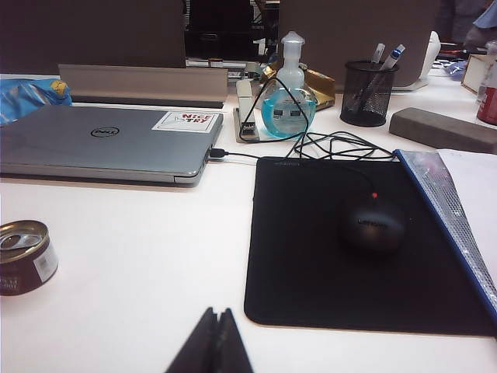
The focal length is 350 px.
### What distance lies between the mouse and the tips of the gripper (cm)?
26.3

